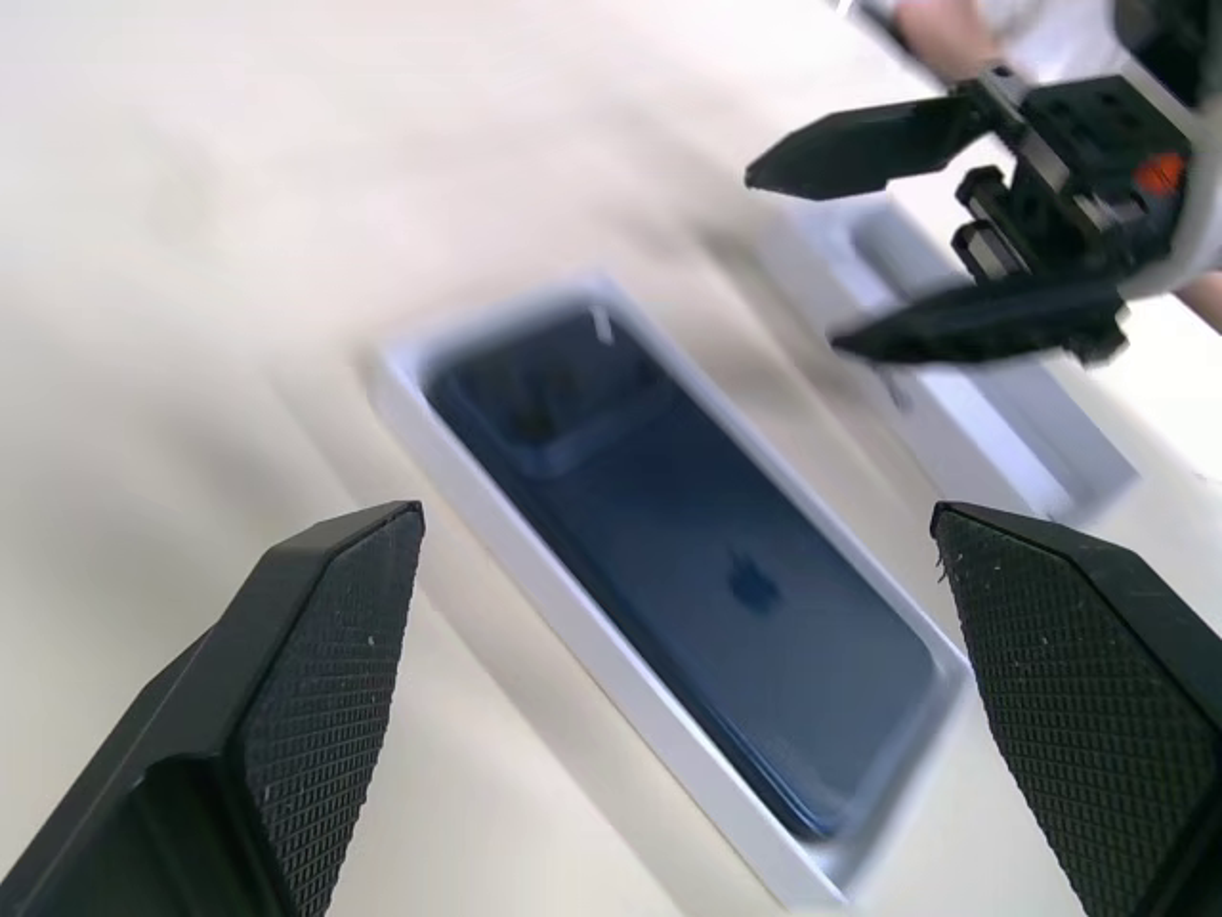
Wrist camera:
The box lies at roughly 19cm from the camera.
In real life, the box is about 18cm long.
